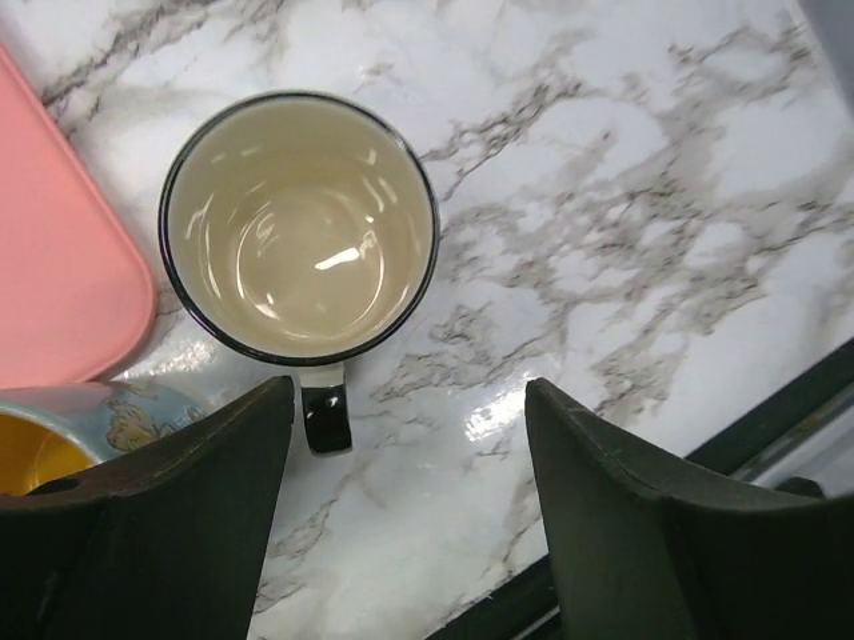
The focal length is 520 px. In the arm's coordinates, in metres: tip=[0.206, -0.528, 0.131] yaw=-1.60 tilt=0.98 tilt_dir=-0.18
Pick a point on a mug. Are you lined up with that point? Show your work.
Mug: at (300, 212)
Going straight down, the gripper lands at: (369, 385)
Offset right in the image ≈ -0.034 m
Offset up in the image ≈ 0.083 m
Image right, in the arm's axes = (cos(yaw), sin(yaw)) = (cos(-1.60), sin(-1.60)) = (-0.029, -1.000)
Image up, in the arm's axes = (-sin(yaw), cos(yaw)) = (1.000, -0.029)
Move = offset right · image right + offset up · image up = -0.034 · (-0.029, -1.000) + 0.083 · (1.000, -0.029) = (0.084, 0.032) m
Target = tip + move = (0.206, -0.528) + (0.084, 0.032) = (0.290, -0.496) m
Distance to move = √(0.084² + 0.032²) = 0.090 m
Lined up (within 0.02 m)? 0.090 ≥ 0.02, so no
